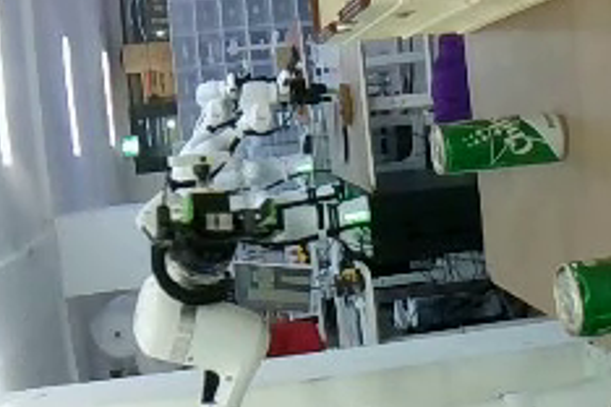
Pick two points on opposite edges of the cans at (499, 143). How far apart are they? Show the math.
Real span ≈ 14.2 cm
Edges: (430, 151), (568, 136)
Span in pixels = sqrt((568 - 430)^2 + (151 - 136)^2) = 139 px
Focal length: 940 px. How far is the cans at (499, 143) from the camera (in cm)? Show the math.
Depth = focal length * real span / span in pixels = 940 * 14.2 / 139 = 96.0 cm
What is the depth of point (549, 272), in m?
1.06
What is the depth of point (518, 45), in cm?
104.8
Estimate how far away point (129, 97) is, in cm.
631.0
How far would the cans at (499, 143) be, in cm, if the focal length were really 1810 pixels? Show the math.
Depth = focal length * real span / span in pixels = 1810 * 14.2 / 139 = 184.9 cm
